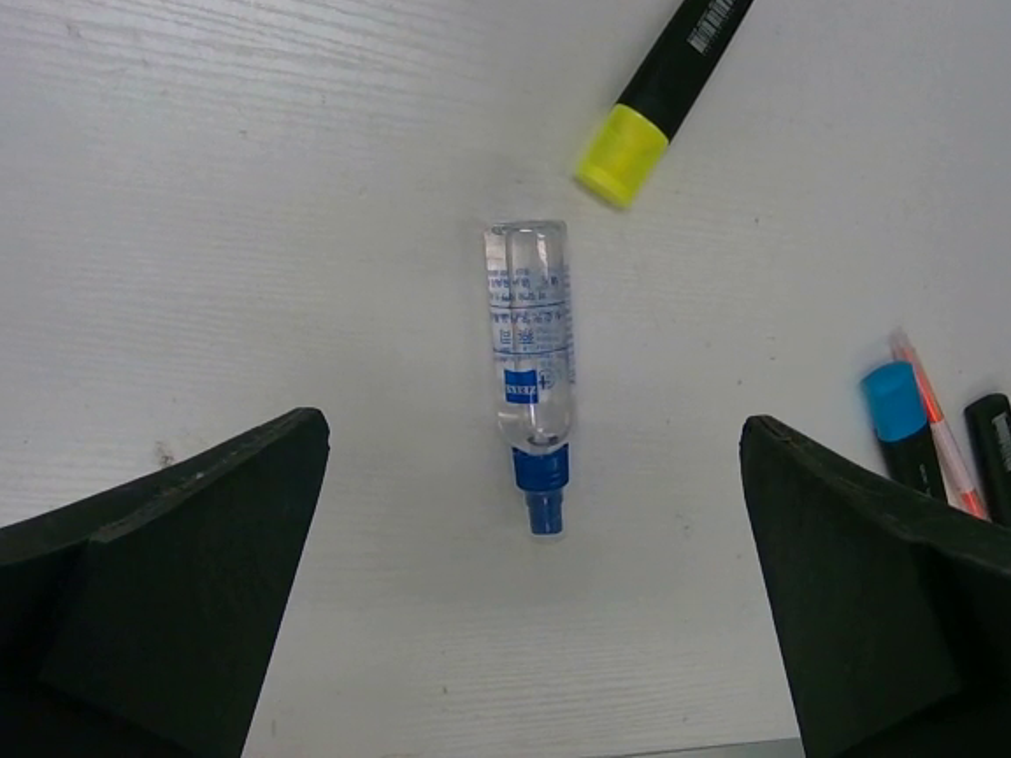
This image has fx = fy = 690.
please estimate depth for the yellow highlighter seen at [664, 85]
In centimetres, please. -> 26.8cm
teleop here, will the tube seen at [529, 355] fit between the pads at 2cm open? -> No
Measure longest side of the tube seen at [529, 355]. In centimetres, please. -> 12.8cm
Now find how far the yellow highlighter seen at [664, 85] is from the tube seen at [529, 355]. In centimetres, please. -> 11.9cm
